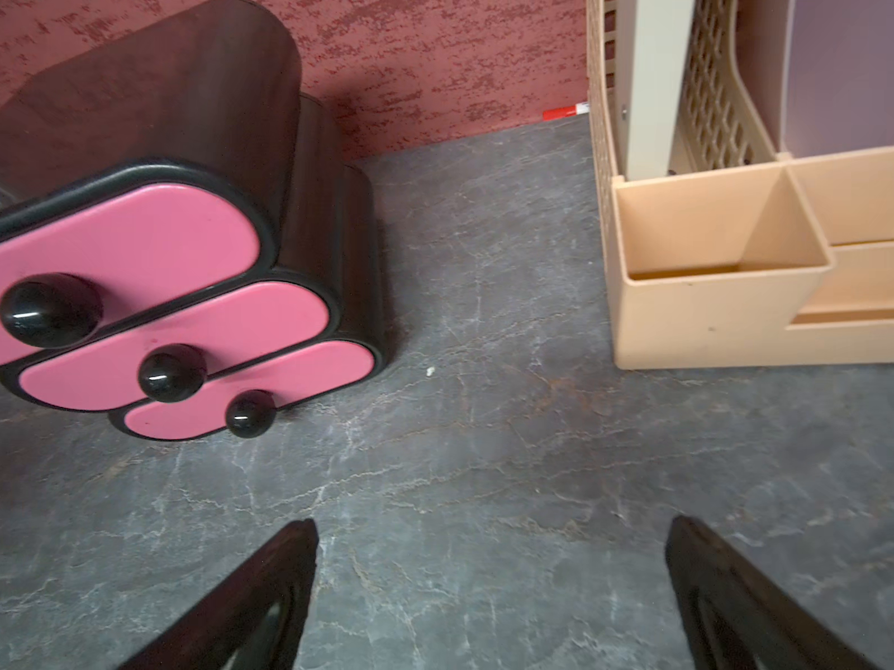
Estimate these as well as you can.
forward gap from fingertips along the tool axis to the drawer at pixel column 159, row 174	0.097 meters.
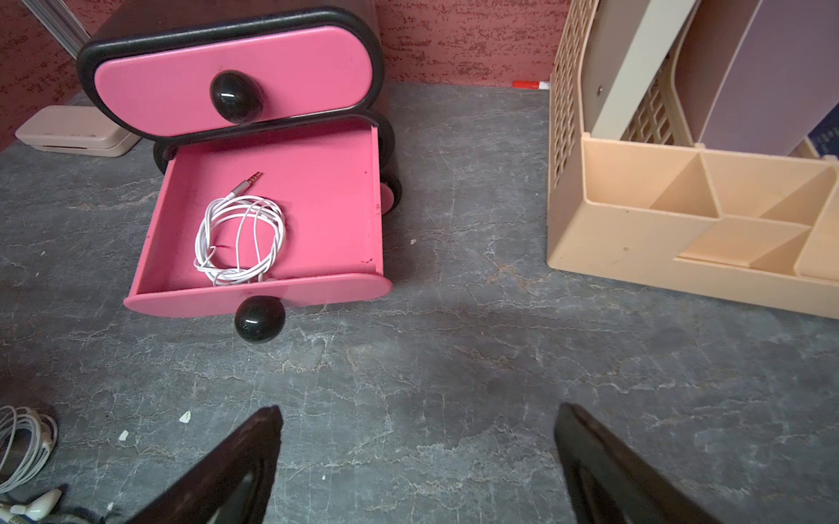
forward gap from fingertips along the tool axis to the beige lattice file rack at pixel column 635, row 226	0.136 meters.
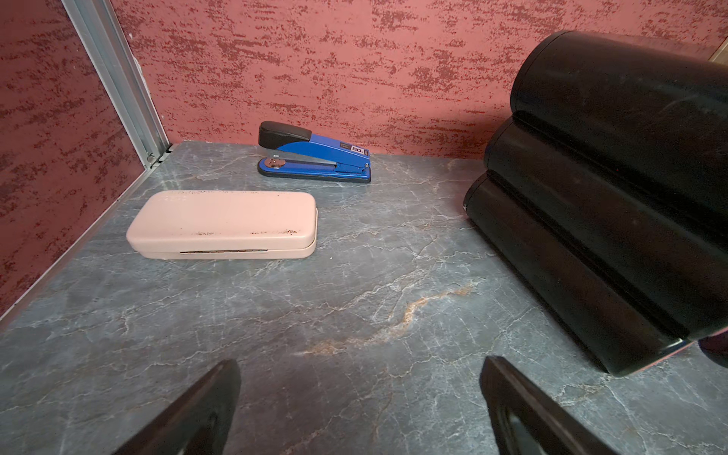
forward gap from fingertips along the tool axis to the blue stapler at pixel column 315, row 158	0.287 meters.
